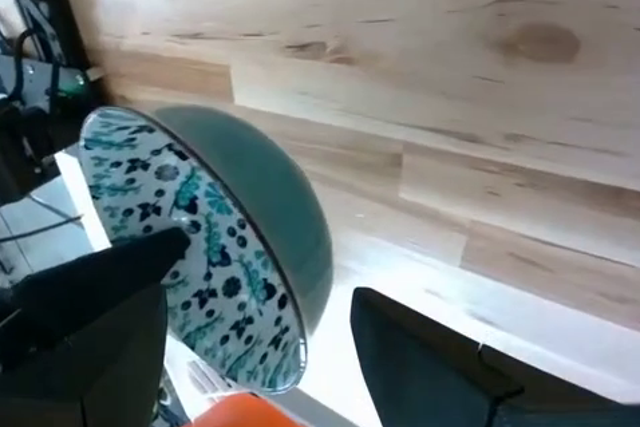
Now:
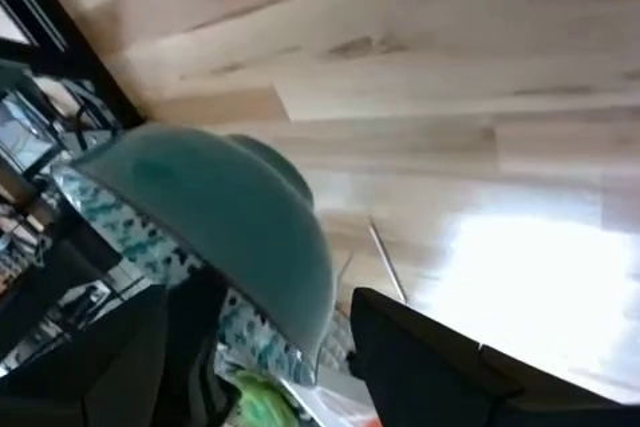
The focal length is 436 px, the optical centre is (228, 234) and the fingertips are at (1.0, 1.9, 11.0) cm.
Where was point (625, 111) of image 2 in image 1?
[501, 167]
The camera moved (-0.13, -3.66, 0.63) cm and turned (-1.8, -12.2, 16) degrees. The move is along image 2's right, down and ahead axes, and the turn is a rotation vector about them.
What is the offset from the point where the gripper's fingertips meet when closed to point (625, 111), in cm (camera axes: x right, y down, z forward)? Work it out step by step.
Match in image 1: (501, 167)
Lens distortion: small
Without the rotation = (501, 167) rotated by (1.8, 12.2, -16) degrees = (615, 39)
Disparity in y = 39 - 111 = -72 px
Pixels from centre = 39 - 234 = -195 px
Depth = (focal length × move down - pixels from centre × move ahead) / disparity = (436 × (-3.66) - (-195) × 0.63) / (-72) = (-1595.76 - (-122.85)) / (-72) = -1472.91 / (-72) = 20.5 cm
Right of the camera ≈ 19.0 cm
Down from the camera ≈ -5.9 cm
From the fingertips = (right, down, depth) - fingertips = (19.0, -5.9, 20.5) - (1.0, 1.9, 11.0) = (18.0, -7.8, 9.5) cm
Between the fingers? no
